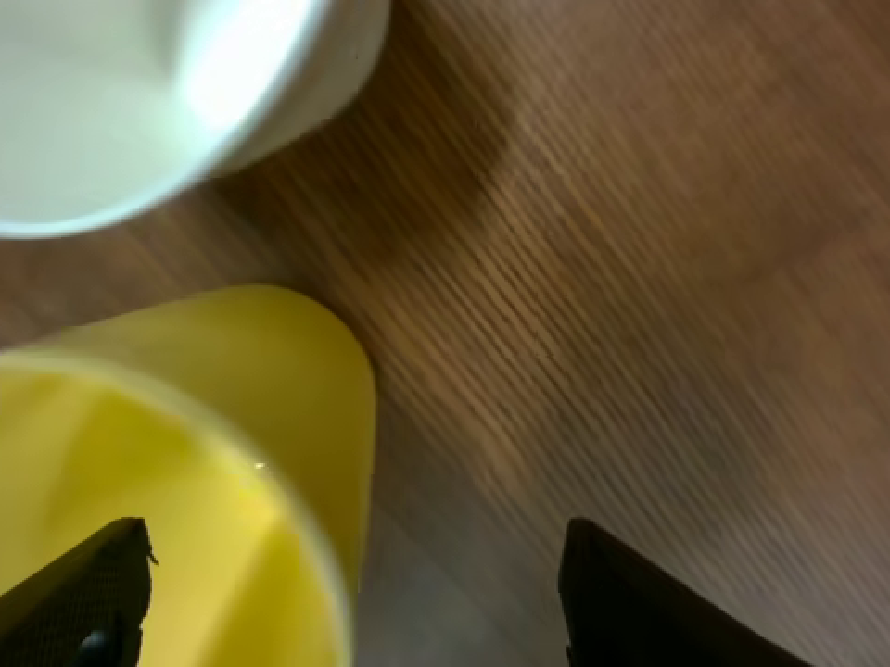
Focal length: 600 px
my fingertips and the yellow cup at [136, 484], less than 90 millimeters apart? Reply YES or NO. YES
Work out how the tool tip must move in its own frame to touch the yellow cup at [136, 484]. left 52 millimeters; down 23 millimeters; forward 42 millimeters
